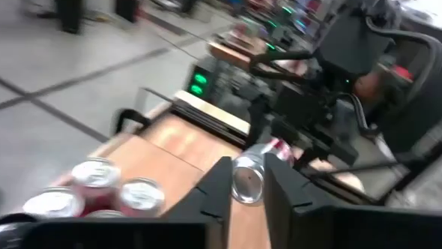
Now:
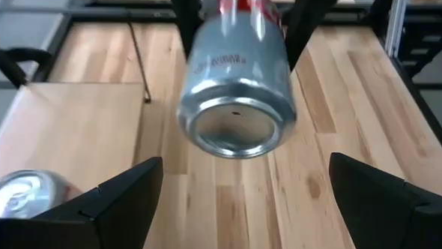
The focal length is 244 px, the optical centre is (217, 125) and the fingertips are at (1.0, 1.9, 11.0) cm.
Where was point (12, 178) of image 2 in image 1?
[138, 179]
